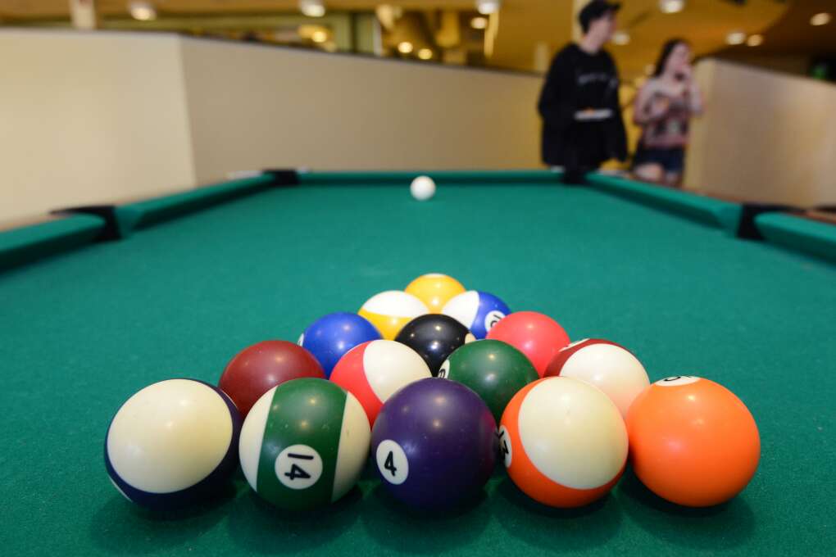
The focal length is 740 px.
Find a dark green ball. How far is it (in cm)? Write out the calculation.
Position in the image: (490, 372)
Opposite edges: (446, 360), (538, 378)
Size in the image = sqrt((538 - 446)**2 + (378 - 360)**2) = 94 px
True size ~ 5.2 cm
Depth = focal length * true size / size in the image = 740 * 5.2 / 94 = 40.9 cm
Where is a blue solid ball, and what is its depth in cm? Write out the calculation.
Position in the image: (336, 337)
Opposite edges: (305, 349), (371, 324)
Size in the image = sqrt((371 - 305)**2 + (349 - 324)**2) = 71 px
True size ~ 4.6 cm
Depth = focal length * true size / size in the image = 740 * 4.6 / 71 = 47.9 cm
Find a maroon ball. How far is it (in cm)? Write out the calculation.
Position in the image: (265, 371)
Opposite edges: (219, 387), (311, 354)
Size in the image = sqrt((311 - 219)**2 + (387 - 354)**2) = 98 px
True size ~ 5.5 cm
Depth = focal length * true size / size in the image = 740 * 5.5 / 98 = 41.5 cm
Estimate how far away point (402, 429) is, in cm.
34.3
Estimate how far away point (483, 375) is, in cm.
40.2
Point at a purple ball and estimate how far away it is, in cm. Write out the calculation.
Position in the image: (434, 444)
Opposite edges: (424, 508), (445, 379)
Size in the image = sqrt((445 - 424)**2 + (508 - 379)**2) = 131 px
True size ~ 6.0 cm
Depth = focal length * true size / size in the image = 740 * 6.0 / 131 = 33.9 cm
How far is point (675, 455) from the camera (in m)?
0.35
